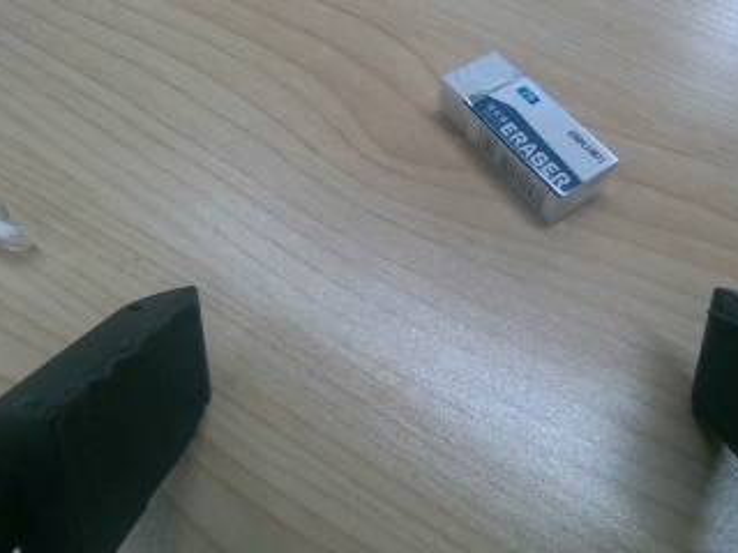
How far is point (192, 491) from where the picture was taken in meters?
0.092

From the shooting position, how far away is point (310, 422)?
96 millimetres

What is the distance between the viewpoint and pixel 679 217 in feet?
0.362

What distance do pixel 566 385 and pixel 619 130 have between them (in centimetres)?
6.9

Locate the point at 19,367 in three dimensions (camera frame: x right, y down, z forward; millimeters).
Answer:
(-69, 18, 105)

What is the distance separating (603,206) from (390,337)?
2.30 inches

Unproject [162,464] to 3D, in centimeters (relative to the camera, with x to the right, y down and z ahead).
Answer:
(-3.0, 2.7, 7.5)

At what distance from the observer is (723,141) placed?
11.9cm

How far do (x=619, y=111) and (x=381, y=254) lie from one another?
0.242 feet

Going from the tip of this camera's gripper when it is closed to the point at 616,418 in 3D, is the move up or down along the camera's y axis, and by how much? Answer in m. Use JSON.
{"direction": "down", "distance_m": 0.021}

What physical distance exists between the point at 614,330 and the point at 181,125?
0.377 ft

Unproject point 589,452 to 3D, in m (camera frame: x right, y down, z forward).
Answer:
(0.041, 0.033, 0.090)

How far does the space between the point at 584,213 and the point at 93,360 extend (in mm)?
100

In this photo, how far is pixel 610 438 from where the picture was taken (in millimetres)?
91

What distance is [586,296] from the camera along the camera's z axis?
0.103 meters

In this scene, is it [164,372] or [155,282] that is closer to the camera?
[164,372]

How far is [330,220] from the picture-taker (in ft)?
0.379

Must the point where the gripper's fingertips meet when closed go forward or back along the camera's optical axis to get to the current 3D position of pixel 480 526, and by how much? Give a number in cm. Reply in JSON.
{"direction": "back", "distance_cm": 2.5}

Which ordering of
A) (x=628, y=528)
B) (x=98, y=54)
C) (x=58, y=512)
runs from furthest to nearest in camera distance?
(x=98, y=54)
(x=628, y=528)
(x=58, y=512)

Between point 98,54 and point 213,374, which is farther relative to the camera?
point 98,54

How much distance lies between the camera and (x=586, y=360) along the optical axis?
0.098 meters

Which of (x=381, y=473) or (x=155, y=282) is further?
(x=155, y=282)

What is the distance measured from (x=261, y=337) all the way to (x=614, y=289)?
7.5 cm

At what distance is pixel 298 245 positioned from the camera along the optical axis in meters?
0.113

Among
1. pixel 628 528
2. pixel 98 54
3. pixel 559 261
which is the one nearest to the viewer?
pixel 628 528

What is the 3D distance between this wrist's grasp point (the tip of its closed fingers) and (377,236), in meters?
0.022

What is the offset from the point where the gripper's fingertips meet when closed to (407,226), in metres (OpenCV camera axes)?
(-0.008, -0.018, 0.002)
